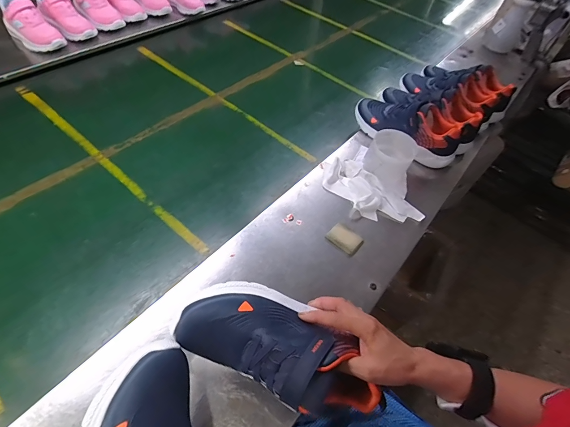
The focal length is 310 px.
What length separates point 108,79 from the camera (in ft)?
2.98

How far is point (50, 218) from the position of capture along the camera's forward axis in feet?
1.92

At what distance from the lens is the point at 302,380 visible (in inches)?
13.20

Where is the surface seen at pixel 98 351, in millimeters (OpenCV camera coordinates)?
(-278, 206, 466)

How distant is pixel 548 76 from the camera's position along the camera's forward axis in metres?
1.19

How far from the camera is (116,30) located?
944 mm

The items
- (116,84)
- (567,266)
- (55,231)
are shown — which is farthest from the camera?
(567,266)

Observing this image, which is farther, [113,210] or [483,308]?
[483,308]

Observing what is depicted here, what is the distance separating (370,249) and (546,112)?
1.22m

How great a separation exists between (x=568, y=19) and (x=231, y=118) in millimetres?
1224

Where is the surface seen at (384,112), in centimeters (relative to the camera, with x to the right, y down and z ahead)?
(24.6, -25.0, 77.2)

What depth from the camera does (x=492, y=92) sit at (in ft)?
2.69

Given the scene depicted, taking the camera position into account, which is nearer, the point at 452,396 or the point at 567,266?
the point at 452,396

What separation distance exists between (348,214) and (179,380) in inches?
17.01

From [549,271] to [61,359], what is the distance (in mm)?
1888

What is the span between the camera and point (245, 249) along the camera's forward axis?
562 mm

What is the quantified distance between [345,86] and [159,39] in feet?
2.20

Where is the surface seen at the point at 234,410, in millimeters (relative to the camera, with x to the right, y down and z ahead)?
(-68, 265, 419)

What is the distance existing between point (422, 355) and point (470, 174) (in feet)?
4.19

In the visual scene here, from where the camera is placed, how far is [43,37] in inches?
32.26

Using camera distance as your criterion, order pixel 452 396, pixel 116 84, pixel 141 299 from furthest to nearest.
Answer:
pixel 116 84, pixel 141 299, pixel 452 396

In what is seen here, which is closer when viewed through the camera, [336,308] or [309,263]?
[336,308]

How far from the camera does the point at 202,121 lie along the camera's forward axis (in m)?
0.81
